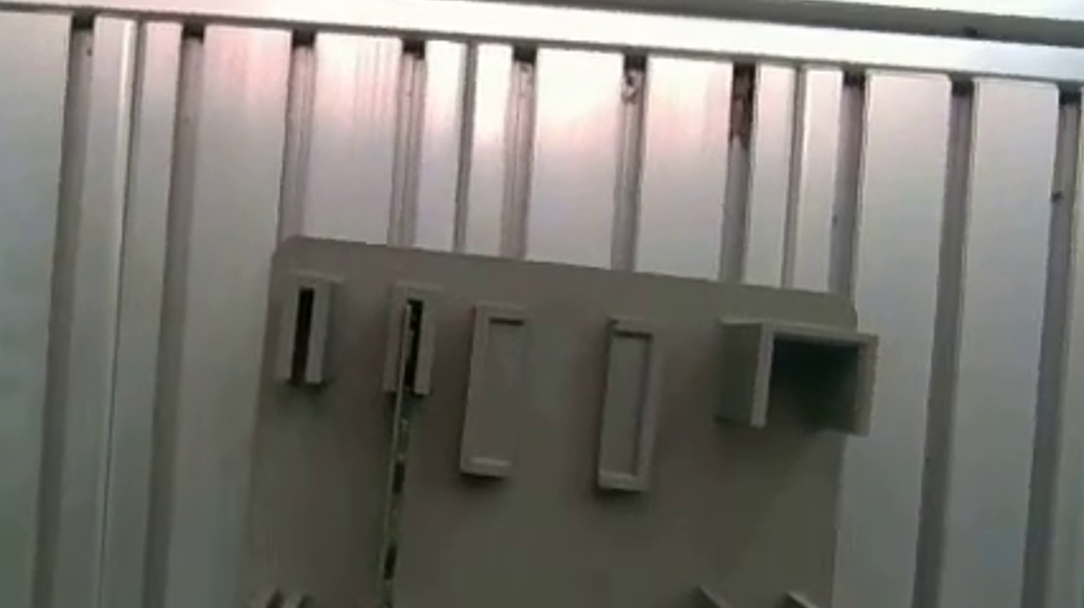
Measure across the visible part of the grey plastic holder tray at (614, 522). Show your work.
Physical size ≈ 20.6 cm
Edge pixels: (249, 518), (831, 579)
Apparent size = √((831 - 249)² + (579 - 518)²) = 585 px
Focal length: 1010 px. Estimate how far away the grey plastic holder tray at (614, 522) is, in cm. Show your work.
Distance = focal length × physical size / apparent size = 1010 × 20.6 / 585 = 35.6 cm
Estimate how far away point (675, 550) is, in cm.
35.3
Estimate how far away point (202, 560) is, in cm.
35.8
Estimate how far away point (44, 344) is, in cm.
35.8
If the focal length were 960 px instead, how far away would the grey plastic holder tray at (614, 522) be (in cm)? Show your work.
Distance = focal length × physical size / apparent size = 960 × 20.6 / 585 = 33.8 cm
